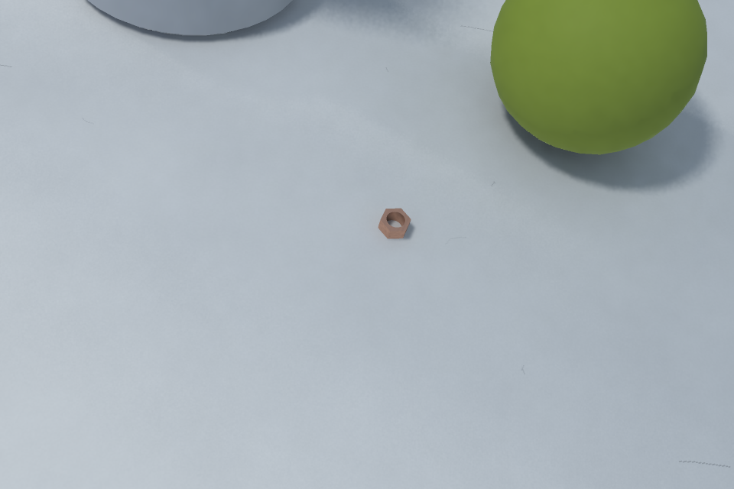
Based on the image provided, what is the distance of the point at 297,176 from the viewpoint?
0.895 ft

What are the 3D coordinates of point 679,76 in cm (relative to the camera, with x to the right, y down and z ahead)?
(10.6, -5.7, 25.5)

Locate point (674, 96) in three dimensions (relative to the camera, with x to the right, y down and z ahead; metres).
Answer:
(0.106, -0.051, 0.259)

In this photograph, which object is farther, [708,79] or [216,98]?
[708,79]

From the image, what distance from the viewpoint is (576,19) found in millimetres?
249

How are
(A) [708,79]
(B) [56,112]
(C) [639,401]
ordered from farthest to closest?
(A) [708,79] > (B) [56,112] > (C) [639,401]

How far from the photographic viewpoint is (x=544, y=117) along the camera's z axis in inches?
10.57

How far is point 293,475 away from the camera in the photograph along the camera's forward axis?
213 millimetres

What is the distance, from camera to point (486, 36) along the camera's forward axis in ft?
1.096

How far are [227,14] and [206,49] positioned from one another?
0.016m

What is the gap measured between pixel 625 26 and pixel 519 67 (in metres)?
0.037

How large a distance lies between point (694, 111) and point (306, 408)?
0.220 metres

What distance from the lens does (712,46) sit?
1.173ft

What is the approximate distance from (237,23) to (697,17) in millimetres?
171

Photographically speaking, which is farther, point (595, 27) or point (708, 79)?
point (708, 79)

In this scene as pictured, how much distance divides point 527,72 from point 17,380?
0.190 metres

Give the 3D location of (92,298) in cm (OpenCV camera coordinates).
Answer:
(-8.5, 1.7, 23.3)

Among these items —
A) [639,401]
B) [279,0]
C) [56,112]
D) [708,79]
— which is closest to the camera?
[639,401]

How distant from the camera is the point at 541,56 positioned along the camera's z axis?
25.7cm

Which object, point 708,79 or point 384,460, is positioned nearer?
point 384,460

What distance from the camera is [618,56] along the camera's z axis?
247 mm

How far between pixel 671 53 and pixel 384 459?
0.161 meters

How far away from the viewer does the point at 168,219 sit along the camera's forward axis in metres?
0.253
